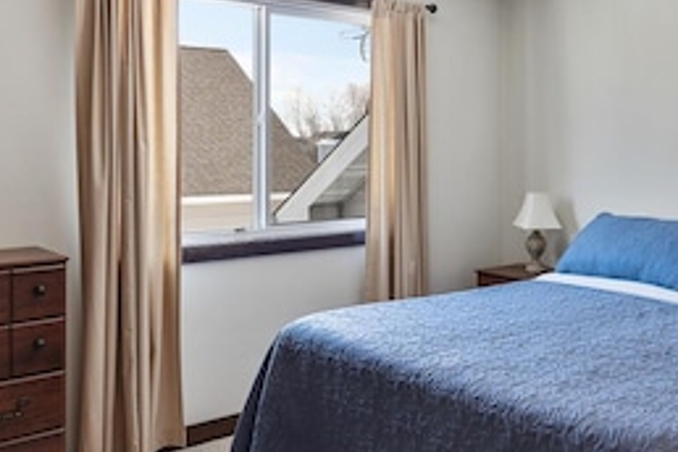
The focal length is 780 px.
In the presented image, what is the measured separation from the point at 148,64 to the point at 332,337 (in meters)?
1.57

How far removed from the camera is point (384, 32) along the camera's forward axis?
4.38 m

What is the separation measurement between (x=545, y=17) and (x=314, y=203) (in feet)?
5.99

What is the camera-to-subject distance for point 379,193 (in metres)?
4.44

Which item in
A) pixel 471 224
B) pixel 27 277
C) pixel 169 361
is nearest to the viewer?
pixel 27 277

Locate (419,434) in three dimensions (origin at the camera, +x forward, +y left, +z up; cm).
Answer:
(247, -26, -63)

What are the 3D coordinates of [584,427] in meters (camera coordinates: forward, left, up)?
(1.97, -0.63, -0.52)

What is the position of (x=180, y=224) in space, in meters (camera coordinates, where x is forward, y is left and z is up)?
(3.88, 0.68, 0.02)

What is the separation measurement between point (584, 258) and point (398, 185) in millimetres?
1135

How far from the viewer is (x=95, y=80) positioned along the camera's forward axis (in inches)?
142

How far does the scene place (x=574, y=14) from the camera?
14.7ft

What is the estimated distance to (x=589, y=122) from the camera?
4.43m

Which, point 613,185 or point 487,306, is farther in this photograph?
point 613,185

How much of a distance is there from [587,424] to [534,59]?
3.28 meters

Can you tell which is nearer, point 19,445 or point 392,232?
point 19,445

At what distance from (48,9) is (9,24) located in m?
0.16

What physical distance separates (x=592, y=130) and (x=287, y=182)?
5.79 feet

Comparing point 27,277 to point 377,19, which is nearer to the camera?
point 27,277

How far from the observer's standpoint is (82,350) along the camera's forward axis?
373cm

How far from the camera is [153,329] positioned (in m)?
3.84

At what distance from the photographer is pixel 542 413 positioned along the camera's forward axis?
6.85 feet

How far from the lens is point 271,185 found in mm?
4360

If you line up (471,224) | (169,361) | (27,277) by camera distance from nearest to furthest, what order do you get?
(27,277)
(169,361)
(471,224)
